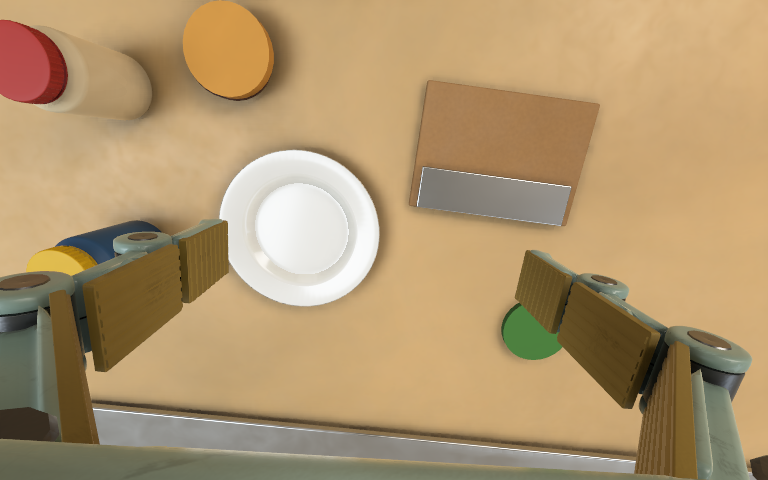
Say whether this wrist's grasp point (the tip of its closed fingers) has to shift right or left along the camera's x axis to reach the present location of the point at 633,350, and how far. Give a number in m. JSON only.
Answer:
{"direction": "right", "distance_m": 0.093}

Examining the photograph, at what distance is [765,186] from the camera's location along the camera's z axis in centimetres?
44.3

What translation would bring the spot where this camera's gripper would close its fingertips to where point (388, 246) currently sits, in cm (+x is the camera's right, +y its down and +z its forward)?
(1.0, -0.3, 27.5)

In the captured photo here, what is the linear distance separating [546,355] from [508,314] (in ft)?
0.300

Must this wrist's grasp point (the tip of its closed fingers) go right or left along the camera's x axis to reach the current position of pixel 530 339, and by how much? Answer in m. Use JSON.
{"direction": "right", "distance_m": 0.225}

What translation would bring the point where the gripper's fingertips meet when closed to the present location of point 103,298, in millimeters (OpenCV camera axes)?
(-86, 6, -94)

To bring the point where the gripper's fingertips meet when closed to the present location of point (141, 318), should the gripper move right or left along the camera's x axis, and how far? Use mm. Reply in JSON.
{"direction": "left", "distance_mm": 88}

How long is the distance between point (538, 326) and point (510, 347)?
0.172 feet

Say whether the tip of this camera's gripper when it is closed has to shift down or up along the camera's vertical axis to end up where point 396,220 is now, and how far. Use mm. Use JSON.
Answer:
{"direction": "up", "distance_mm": 40}

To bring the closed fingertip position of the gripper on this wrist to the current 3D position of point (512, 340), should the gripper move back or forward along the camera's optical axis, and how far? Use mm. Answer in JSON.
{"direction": "forward", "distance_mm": 300}

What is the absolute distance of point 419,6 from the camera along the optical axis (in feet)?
1.298

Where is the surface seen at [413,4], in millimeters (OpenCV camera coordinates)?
(35, -282, 395)

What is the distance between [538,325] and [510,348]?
0.054 metres

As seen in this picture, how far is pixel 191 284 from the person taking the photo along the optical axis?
0.157 metres

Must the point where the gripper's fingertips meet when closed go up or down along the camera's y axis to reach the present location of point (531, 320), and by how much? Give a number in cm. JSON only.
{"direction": "down", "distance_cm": 10.7}

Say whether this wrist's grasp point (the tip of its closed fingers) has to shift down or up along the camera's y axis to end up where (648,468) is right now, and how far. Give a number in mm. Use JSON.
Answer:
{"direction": "down", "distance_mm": 41}

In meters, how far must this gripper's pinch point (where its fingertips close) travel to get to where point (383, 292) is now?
0.301

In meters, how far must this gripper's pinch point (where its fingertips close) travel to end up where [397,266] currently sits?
0.285

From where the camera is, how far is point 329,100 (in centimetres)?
42.5

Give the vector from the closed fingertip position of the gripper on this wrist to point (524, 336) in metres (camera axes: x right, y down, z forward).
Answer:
(0.215, 0.133, 0.297)
